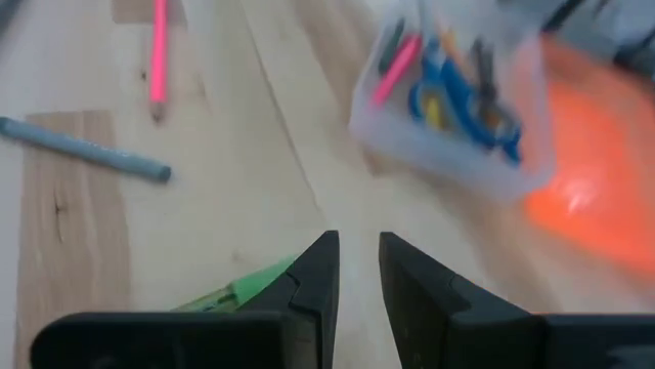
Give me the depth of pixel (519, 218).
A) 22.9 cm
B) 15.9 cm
A
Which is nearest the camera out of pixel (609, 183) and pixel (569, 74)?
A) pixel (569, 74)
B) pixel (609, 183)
B
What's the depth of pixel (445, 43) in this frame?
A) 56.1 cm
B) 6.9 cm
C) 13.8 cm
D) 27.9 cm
D
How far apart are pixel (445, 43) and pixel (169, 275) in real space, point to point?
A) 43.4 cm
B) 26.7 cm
B
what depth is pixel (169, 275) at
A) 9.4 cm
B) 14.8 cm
B
